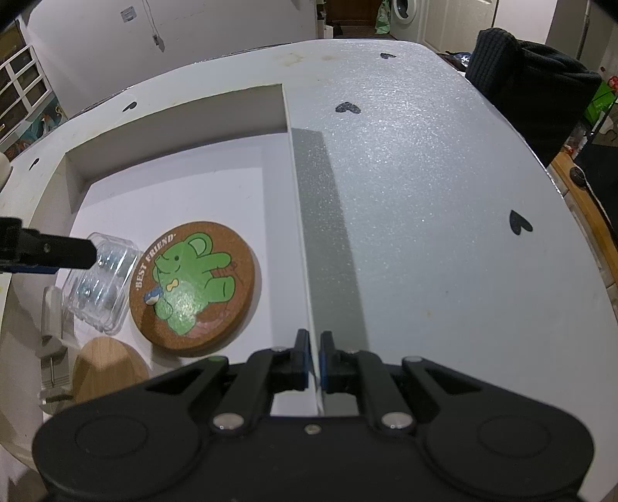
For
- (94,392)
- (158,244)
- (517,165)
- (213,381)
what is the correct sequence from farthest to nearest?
1. (517,165)
2. (158,244)
3. (94,392)
4. (213,381)

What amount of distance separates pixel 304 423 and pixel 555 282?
0.238 meters

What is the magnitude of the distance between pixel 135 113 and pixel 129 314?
0.335 meters

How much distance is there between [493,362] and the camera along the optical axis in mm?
157

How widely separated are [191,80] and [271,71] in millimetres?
133

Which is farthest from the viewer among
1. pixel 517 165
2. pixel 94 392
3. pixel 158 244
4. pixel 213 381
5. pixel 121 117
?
pixel 121 117

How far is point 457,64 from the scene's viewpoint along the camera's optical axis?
3.732 ft

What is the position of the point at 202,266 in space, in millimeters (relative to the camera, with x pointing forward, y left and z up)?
(187, 78, 1)

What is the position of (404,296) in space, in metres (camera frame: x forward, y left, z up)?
(0.182, -0.059, -0.019)

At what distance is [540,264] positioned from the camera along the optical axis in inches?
7.33

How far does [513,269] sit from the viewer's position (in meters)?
0.186

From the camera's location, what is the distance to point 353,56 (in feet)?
1.154

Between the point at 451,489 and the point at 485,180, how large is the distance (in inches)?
10.45

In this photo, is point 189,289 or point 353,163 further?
point 353,163

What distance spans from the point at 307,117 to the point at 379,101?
91mm

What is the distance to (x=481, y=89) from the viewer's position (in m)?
0.320

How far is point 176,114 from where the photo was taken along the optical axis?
0.757 feet

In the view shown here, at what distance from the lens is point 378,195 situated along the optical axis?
22.1cm

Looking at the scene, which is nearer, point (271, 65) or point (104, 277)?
point (104, 277)

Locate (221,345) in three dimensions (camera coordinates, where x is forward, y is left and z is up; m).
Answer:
(0.171, 0.059, -0.049)

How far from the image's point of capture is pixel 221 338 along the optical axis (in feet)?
0.566

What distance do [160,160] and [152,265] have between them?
0.139 meters

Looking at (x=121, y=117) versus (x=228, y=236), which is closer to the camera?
(x=228, y=236)
